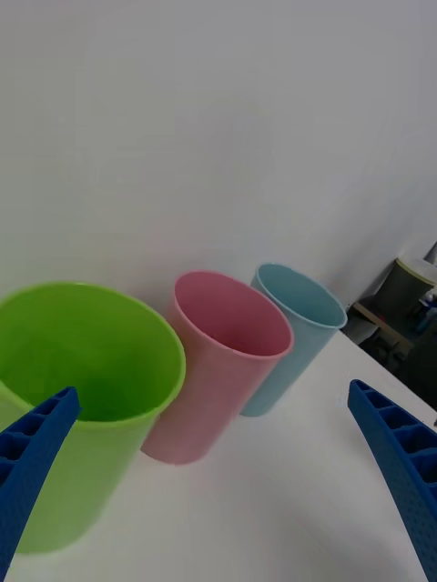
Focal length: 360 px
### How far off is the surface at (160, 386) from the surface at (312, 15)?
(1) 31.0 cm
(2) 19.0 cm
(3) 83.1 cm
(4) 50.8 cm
4

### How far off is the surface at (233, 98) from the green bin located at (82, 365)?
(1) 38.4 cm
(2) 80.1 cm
1

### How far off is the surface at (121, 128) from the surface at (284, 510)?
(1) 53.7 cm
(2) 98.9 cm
1

